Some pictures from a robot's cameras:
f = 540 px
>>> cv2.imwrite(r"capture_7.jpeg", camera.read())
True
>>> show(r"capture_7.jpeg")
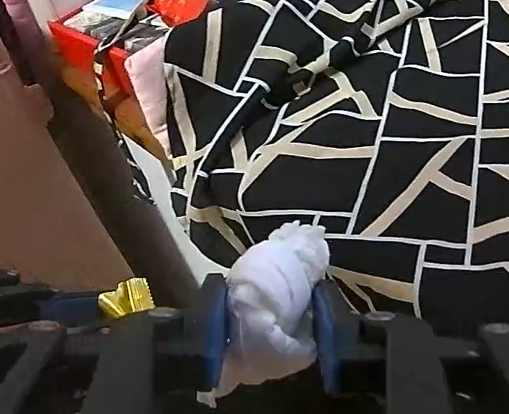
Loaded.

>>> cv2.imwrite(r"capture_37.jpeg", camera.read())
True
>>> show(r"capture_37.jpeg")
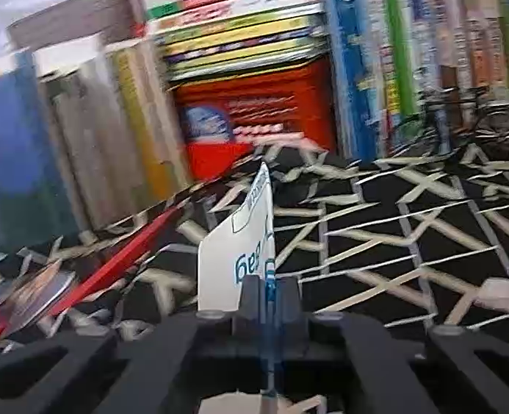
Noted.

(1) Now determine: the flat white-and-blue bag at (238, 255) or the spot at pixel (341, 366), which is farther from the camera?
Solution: the flat white-and-blue bag at (238, 255)
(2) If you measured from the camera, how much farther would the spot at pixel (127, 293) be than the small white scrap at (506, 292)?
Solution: 0.098 m
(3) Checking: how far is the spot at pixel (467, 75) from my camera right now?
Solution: 0.587 m
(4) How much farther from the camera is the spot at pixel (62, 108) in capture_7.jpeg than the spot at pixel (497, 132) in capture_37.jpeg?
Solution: 0.120 m
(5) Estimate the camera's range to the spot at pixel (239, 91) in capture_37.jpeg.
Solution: 0.691 m
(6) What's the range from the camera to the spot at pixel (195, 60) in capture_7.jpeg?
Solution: 0.388 m
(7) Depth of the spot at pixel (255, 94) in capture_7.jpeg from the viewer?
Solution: 0.386 m
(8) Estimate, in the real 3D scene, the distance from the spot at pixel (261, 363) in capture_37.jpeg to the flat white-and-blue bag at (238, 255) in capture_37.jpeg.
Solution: 0.070 m
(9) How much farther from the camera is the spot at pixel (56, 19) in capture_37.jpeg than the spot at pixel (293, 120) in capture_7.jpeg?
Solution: 0.386 m
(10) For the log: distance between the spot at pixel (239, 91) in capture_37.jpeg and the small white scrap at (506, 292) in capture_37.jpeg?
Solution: 0.429 m
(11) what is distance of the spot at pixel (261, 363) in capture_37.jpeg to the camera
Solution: 0.091 m
